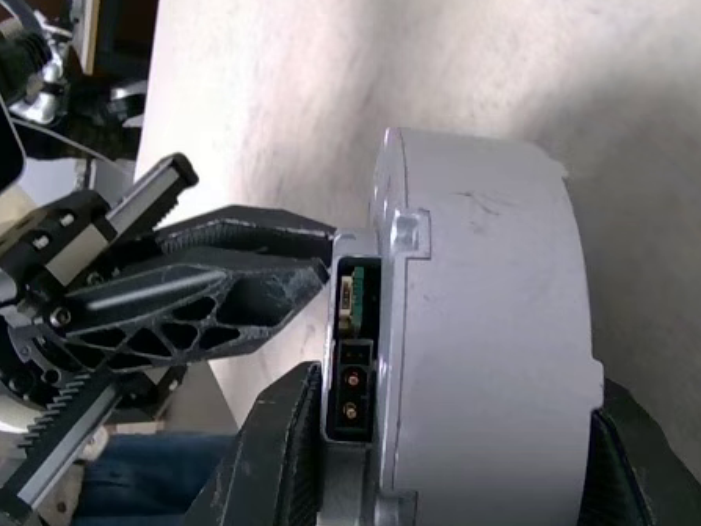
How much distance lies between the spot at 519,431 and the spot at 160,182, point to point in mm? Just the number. 150
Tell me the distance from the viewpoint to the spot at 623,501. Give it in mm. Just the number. 66
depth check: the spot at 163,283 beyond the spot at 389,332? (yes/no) Yes.
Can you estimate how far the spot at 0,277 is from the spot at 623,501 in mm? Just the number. 147
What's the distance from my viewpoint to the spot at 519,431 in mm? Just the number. 71
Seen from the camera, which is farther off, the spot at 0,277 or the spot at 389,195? spot at 0,277
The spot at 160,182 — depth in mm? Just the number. 192
